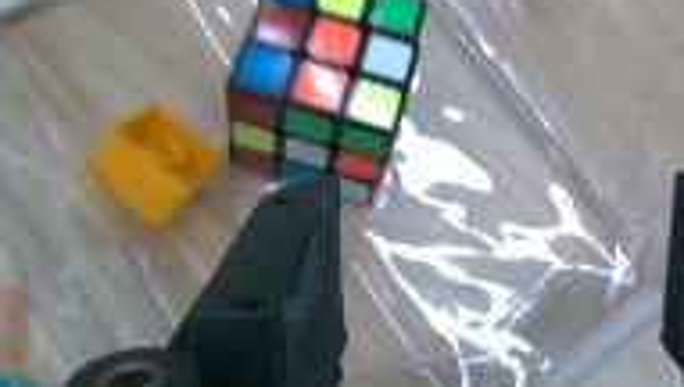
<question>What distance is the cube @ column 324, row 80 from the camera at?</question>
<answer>about 25 centimetres</answer>
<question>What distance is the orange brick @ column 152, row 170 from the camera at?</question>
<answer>about 27 centimetres</answer>
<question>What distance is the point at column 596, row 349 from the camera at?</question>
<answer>about 28 centimetres</answer>
